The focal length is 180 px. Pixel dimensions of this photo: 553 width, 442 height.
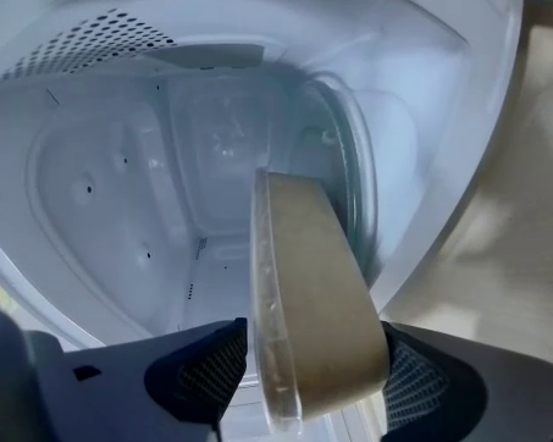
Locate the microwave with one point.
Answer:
(108,175)

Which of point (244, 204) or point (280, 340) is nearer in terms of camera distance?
point (280, 340)

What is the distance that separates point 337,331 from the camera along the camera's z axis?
6.1 centimetres

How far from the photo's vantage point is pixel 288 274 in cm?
7.7

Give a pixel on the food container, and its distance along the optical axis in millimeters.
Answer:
(313, 283), 74 millimeters

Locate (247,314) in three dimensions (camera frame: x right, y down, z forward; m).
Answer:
(-0.045, 0.133, 0.246)

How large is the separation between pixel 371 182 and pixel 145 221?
0.249 metres

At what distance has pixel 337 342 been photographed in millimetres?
60

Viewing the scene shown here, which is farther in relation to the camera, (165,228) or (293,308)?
(165,228)

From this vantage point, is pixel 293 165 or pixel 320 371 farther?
pixel 293 165

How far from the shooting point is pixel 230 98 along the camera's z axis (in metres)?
0.232

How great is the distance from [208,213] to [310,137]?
24.0cm

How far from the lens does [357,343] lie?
58 mm

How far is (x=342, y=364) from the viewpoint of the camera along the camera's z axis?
62mm

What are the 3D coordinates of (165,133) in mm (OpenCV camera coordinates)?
(-148, -114, 218)

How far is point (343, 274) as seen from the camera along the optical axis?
78 millimetres

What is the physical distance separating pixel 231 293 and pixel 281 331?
0.235 meters

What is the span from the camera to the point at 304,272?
0.078m
